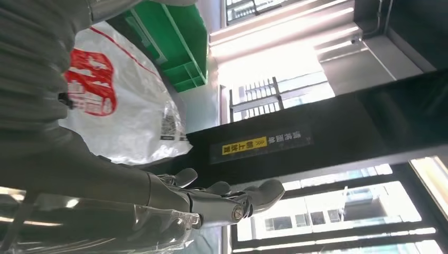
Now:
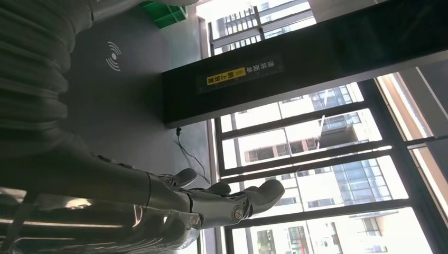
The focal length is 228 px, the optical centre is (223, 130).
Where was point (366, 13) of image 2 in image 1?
[401, 86]
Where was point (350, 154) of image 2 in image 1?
[382, 236]
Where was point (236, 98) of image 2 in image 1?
[255, 172]
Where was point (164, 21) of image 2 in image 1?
[183, 85]
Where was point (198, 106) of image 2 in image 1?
[212, 177]
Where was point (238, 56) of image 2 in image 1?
[260, 124]
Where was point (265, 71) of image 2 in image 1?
[290, 142]
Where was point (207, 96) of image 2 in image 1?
[222, 167]
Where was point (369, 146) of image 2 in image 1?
[405, 227]
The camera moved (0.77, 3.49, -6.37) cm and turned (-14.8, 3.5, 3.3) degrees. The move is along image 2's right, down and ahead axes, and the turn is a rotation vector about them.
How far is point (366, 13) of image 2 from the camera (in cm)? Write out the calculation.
Same point in image 1: (401, 86)
Lens distortion: small
Corrected for the turn = (401, 86) rotated by (14.8, -3.5, -3.3) degrees = (390, 13)
Parallax in x = 390 - 366 = 24 px
Pixels from centre = 390 - 223 = 167 px
Depth = (focal length * move right - pixels from centre * move ahead) / parallax = (228 * 0.77 - 167 * (-6.37)) / 24 = (175.56 - (-1063.79)) / 24 = 1239.35 / 24 = 51.6 cm
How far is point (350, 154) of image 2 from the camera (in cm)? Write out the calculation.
Same point in image 1: (382, 236)
Lens distortion: small
Corrected for the turn = (382, 236) rotated by (14.8, -3.5, -3.3) degrees = (355, 161)
Parallax in y = 161 - 154 = 7 px, too small to triangulate
Depth by eye ≈ 158.3 cm
